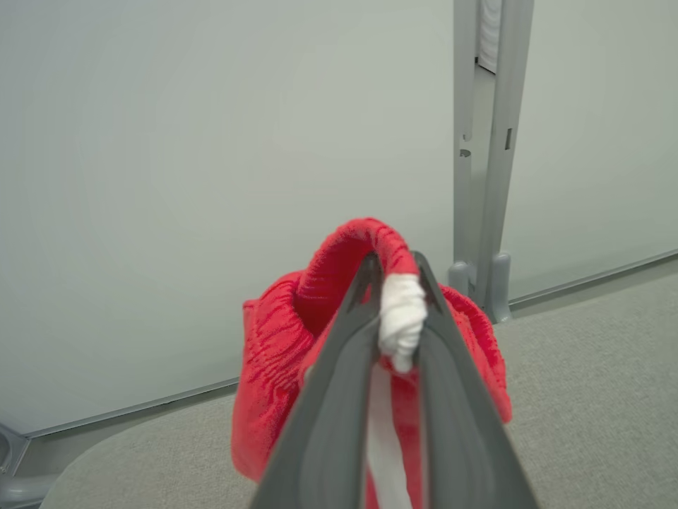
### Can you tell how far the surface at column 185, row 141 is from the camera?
44.5 cm

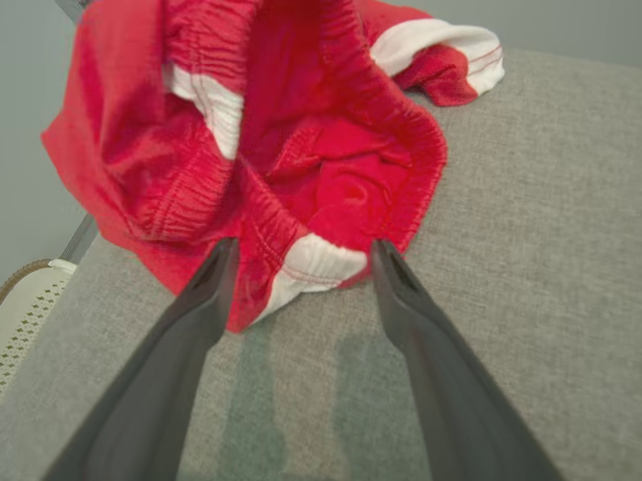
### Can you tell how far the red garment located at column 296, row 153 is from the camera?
11.8 cm

